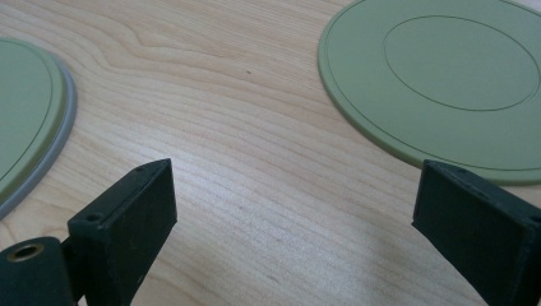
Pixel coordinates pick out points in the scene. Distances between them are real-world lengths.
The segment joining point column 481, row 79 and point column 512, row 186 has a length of 63mm.
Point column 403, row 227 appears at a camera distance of 115mm.
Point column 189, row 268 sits 110mm from the camera.
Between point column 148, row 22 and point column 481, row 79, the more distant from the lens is point column 148, row 22.
